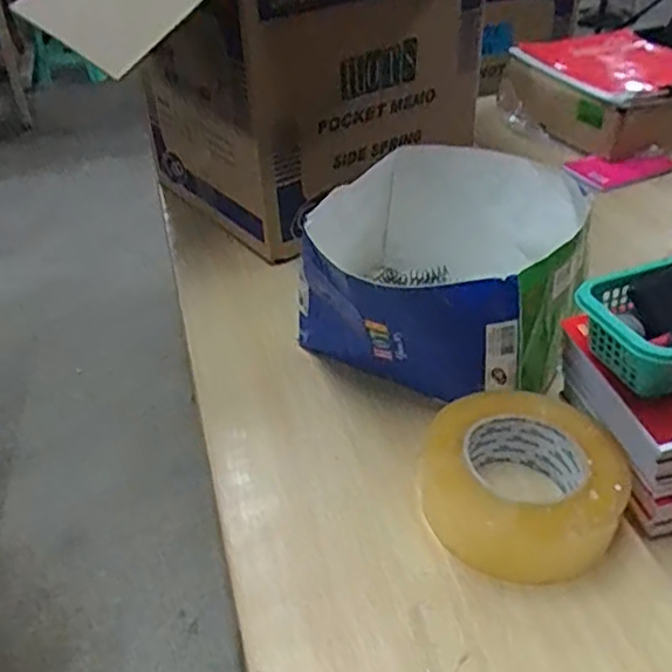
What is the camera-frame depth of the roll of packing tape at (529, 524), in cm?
47.7
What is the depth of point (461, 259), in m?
0.543
